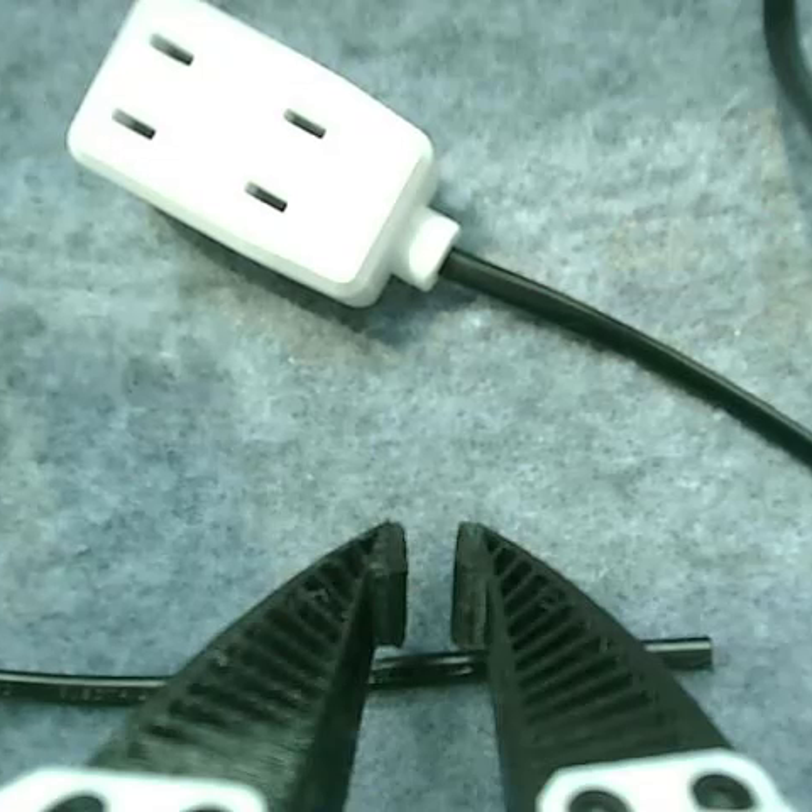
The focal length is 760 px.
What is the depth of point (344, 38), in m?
0.131
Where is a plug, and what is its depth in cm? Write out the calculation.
Pixel: (244, 139)
Edge pixels: (104, 63), (447, 250)
Apparent span = √((447 − 104)² + (250 − 63)²) = 391 px
Physical span ≈ 5.7 cm
Distance = focal length × physical span / apparent span = 760 × 5.7 / 391 = 11.1 cm
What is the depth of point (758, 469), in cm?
12.5
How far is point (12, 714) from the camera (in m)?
0.137
